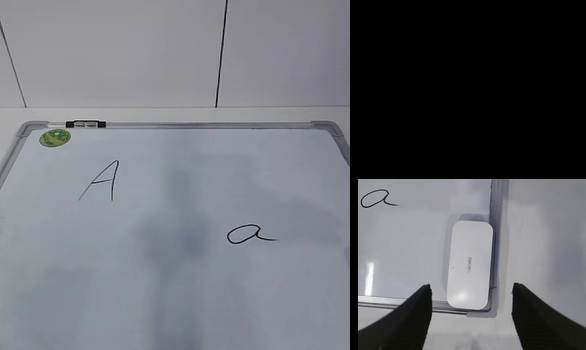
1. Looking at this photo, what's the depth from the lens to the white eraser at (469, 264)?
~259 millimetres
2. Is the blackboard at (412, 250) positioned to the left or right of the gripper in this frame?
left
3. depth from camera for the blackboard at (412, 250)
~300 millimetres
